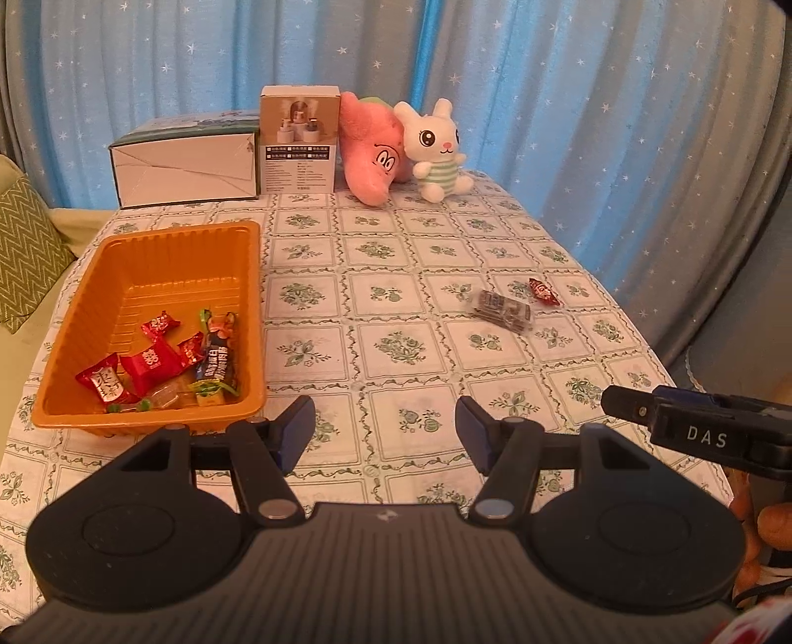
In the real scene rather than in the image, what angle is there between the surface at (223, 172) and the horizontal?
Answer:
Roughly 88 degrees
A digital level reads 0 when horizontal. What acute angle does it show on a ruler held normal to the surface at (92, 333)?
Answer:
Roughly 13 degrees
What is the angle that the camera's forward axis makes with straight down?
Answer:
Roughly 46 degrees
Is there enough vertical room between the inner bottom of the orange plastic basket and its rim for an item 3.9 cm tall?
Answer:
Yep
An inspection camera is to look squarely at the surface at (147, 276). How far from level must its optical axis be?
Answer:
Roughly 17 degrees
